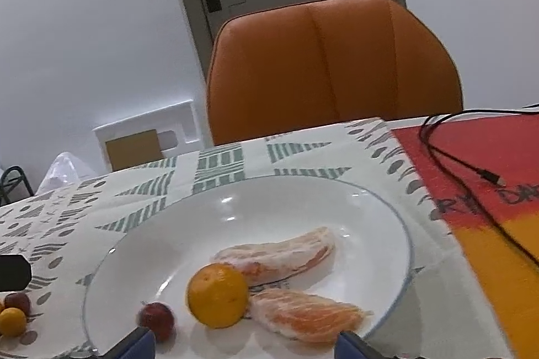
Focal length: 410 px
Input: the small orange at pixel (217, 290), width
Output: The physical width of the small orange at pixel (217, 290) comes out to 3.8 centimetres.
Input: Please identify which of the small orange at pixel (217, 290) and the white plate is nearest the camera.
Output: Between the small orange at pixel (217, 290) and the white plate, the one closer to the camera is the small orange.
